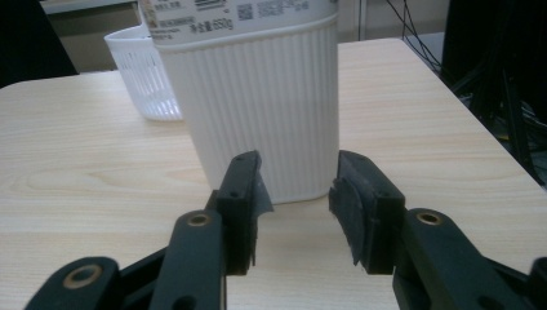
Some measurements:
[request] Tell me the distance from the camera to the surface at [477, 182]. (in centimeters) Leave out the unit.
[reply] 19.4
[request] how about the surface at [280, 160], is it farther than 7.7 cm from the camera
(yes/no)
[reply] Yes.
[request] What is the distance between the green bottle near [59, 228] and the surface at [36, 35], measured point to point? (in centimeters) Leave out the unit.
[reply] Green bottle not visible.
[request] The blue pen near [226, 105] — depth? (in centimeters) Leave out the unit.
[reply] Not in this picture.
